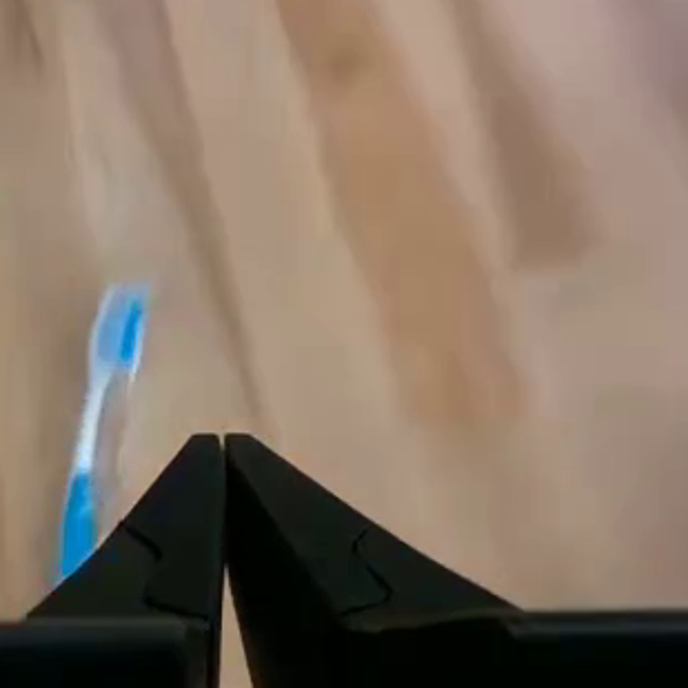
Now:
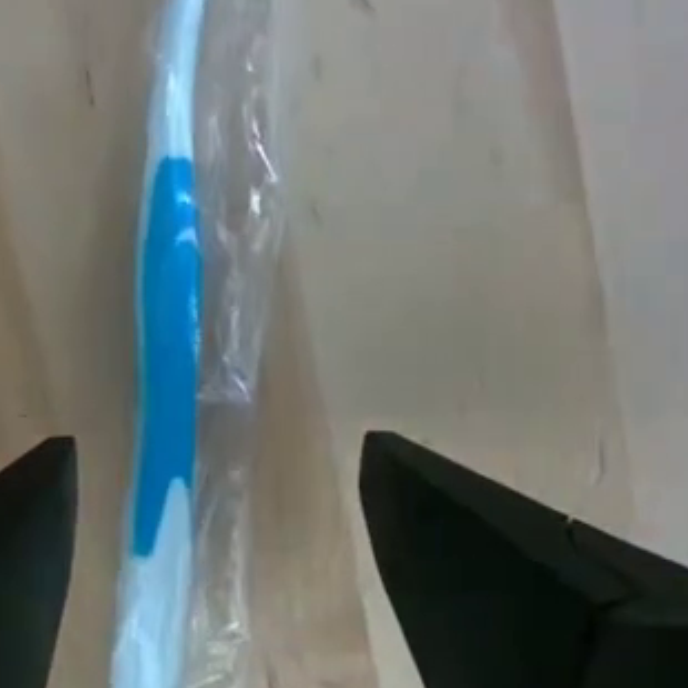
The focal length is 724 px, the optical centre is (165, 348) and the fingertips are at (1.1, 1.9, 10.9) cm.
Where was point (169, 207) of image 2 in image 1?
[78, 496]
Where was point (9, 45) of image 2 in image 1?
[10, 423]
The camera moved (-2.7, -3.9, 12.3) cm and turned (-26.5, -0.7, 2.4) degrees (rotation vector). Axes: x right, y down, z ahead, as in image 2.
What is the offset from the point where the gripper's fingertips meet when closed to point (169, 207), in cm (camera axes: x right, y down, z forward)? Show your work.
Match in image 1: (78, 496)
Lens distortion: small
With the camera's turn undone = (78, 496) rotated by (26.5, 0.7, -2.4) degrees = (85, 158)
Shift in x = 85 - 169 = -84 px
Pixels from centre = 85 - 165 = -80 px
Depth = (focal length × move right - pixels from centre × move ahead) / shift = (724 × (-2.7) - (-80) × 12.3) / (-84) = (-1954.8 - (-984)) / (-84) = -970.8 / (-84) = 11.6 cm
Right of the camera = (x - centre x) × depth / focal length = (169 - 165) × 11.6 / 724 = 0.1 cm
Down from the camera = (y - centre y) × depth / focal length = (207 - 348) × 11.6 / 724 = -2.3 cm
From the fingertips = (right, down, depth) - fingertips = (0.1, -2.3, 11.6) - (1.1, 1.9, 10.9) = (-1.0, -4.2, 0.7) cm
Is that point where the fingertips would close? no
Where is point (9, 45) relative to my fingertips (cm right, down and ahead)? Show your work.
Match in image 1: (10, 423)
Lens distortion: small, but there's too little parallax to triangulate reliably
Depth ≈ 11.7 cm
Right of the camera = (x - centre x) × depth / focal length = (9 - 165) × 11.7 / 724 = -2.5 cm
Down from the camera = (y - centre y) × depth / focal length = (45 - 348) × 11.7 / 724 = -4.9 cm
From the fingertips = (right, down, depth) - fingertips = (-2.5, -4.9, 11.7) - (1.1, 1.9, 10.9) = (-3.6, -6.8, 0.8) cm
Is that point where the fingertips would close? no
